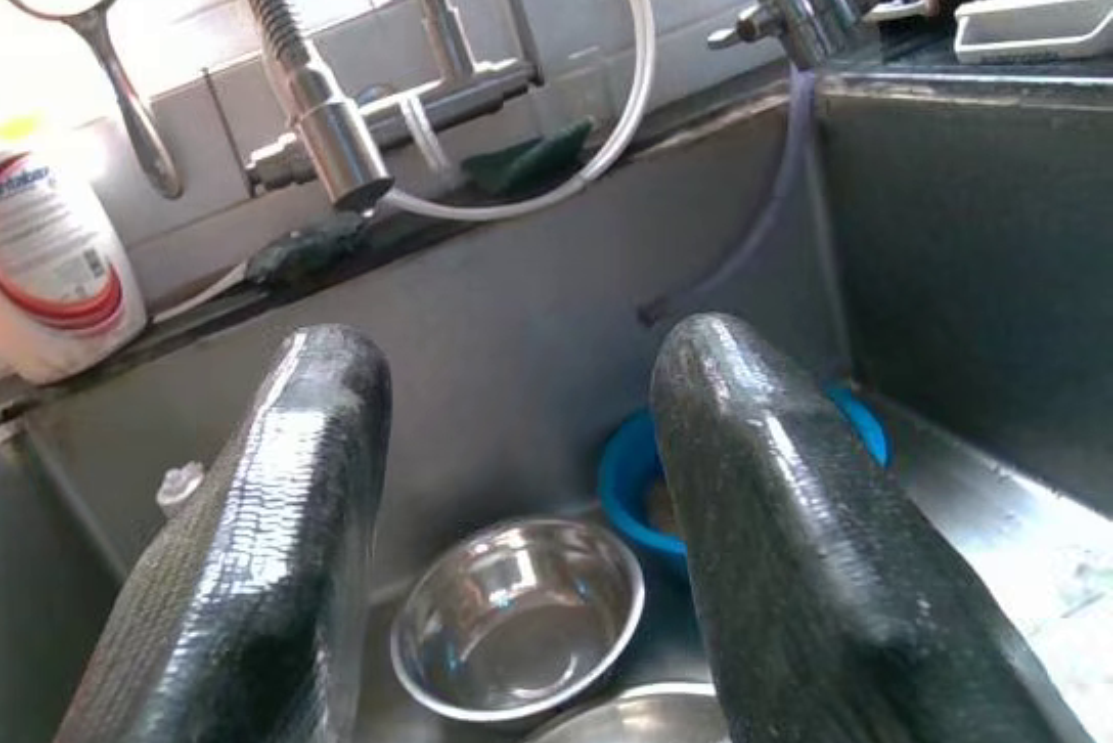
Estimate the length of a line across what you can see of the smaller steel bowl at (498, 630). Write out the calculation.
Physical size ≈ 14.3 cm
Edges: (399, 680), (637, 561)
Size in pixels = √((637 - 399)² + (680 - 561)²) = 266 px
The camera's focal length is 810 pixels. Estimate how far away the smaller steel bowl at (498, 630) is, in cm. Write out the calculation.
Depth = focal length · physical size / size in pixels = 810 · 14.3 / 266 = 43.5 cm
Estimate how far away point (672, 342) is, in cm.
9.9
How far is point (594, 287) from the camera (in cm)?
50.5
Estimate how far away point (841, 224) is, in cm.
49.6
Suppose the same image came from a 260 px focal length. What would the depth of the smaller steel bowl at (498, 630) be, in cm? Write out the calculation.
Depth = focal length · physical size / size in pixels = 260 · 14.3 / 266 = 14.0 cm
